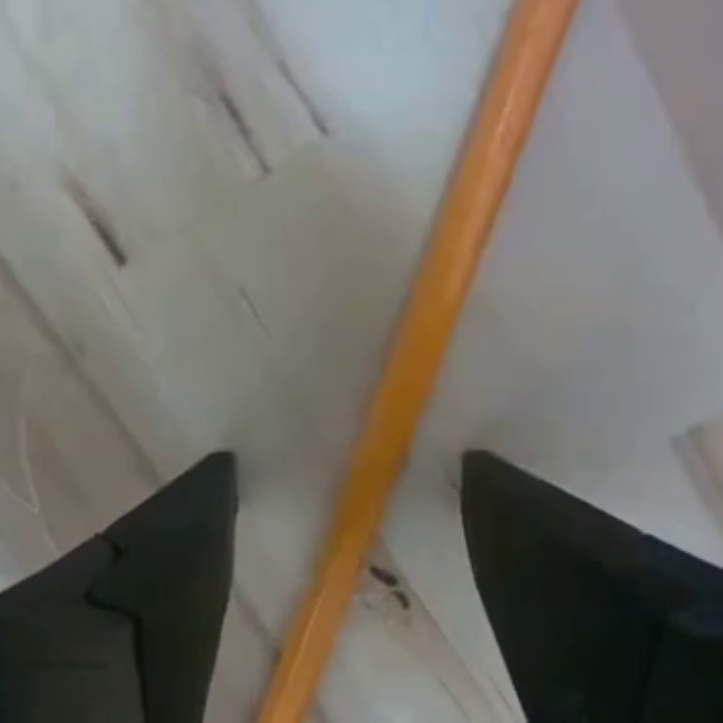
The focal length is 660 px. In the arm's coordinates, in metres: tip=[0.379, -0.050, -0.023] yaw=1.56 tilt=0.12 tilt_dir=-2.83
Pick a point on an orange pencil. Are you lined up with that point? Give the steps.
Orange pencil: at (296, 665)
Where the gripper would land: (353, 475)
Gap right in the picture ≈ -0.009 m
Gap up in the picture ≈ -0.027 m
Picture right, in the arm's axes = (cos(yaw), sin(yaw)) = (cos(1.56), sin(1.56)) = (0.011, 1.000)
Picture up, in the arm's axes = (-sin(yaw), cos(yaw)) = (-1.000, 0.011)
Move = gap right * picture right + gap up * picture up = -0.009 * (0.011, 1.000) + (-0.027) * (-1.000, 0.011) = (0.027, -0.009) m
Target = tip + move = (0.379, -0.050) + (0.027, -0.009) = (0.406, -0.059) m
Length of the move = sqrt(0.027^2 + (-0.009)^2) = 0.028 m
Lined up (within 0.02 m)? 0.028 >= 0.02, so no
